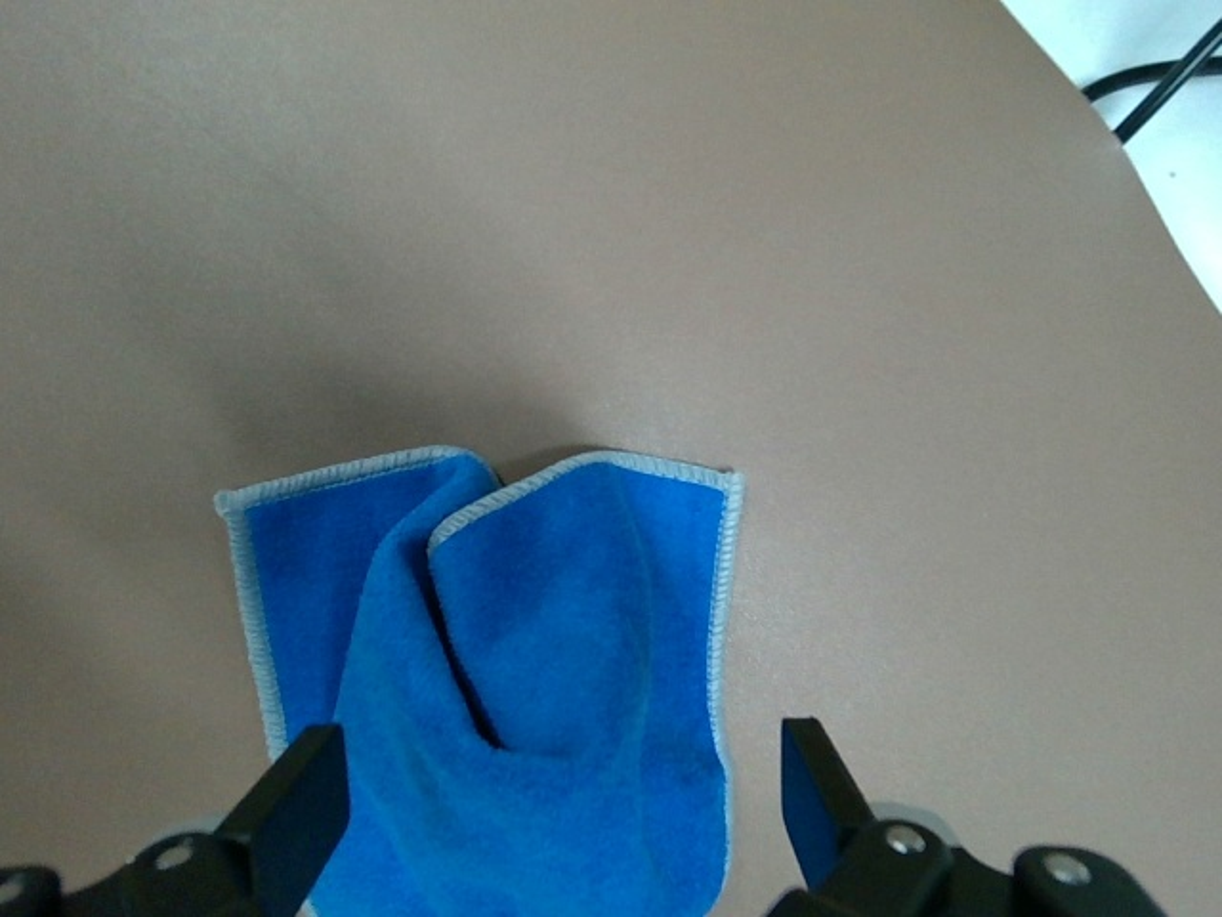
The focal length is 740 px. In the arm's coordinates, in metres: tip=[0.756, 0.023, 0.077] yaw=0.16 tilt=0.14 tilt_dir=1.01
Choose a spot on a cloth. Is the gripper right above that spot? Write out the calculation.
Cloth: pixel (510, 644)
Spot straight below the gripper: (561, 671)
Error right in the image ≈ -0.014 m
Error up in the image ≈ 0.008 m
Image right, in the arm's axes = (cos(yaw), sin(yaw)) = (cos(0.16), sin(0.16)) = (0.987, 0.159)
Image up, in the arm's axes = (-sin(yaw), cos(yaw)) = (-0.159, 0.987)
Move = error right × image right + error up × image up = -0.014 × (0.987, 0.159) + 0.008 × (-0.159, 0.987) = (-0.015, 0.006) m
New position = tip + move = (0.756, 0.023) + (-0.015, 0.006) = (0.741, 0.029) m
Length of the move = √((-0.015)² + 0.006²) = 0.016 m
Lined up (within 0.02 m)? 0.016 < 0.02, so yes
